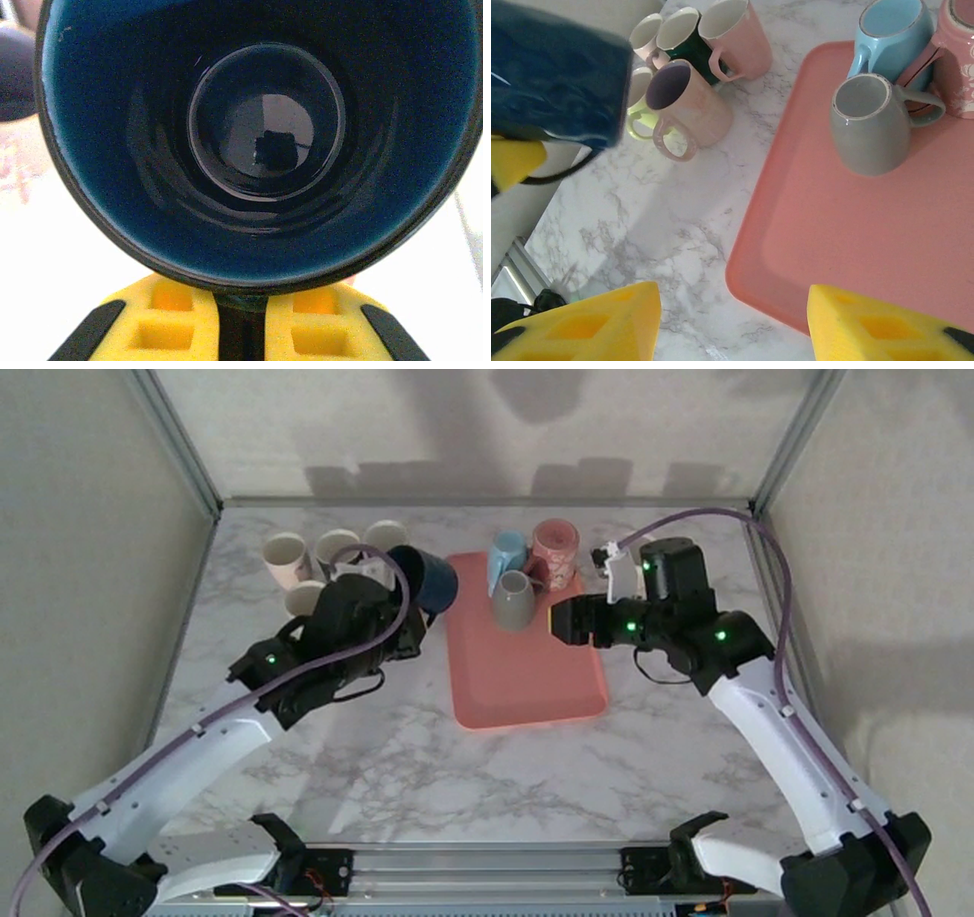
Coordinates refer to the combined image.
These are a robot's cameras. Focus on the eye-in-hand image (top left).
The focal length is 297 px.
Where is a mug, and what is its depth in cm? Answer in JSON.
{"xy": [265, 144], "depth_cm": 13.6}
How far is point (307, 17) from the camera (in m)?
0.105
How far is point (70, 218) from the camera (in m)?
0.300
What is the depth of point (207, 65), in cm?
12.4
